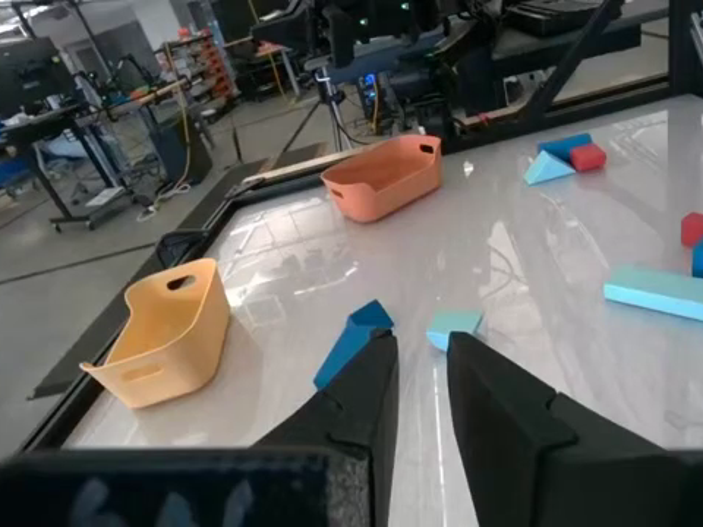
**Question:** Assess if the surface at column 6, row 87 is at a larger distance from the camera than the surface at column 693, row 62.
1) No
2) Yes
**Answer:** 2

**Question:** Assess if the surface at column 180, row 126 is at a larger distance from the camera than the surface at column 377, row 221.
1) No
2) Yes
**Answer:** 2

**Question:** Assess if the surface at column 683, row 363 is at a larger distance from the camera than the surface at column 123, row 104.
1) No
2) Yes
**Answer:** 1

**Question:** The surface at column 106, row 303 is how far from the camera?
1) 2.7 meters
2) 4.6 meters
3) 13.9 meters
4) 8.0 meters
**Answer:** 1

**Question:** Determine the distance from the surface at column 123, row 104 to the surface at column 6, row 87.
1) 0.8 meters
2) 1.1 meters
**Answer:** 1

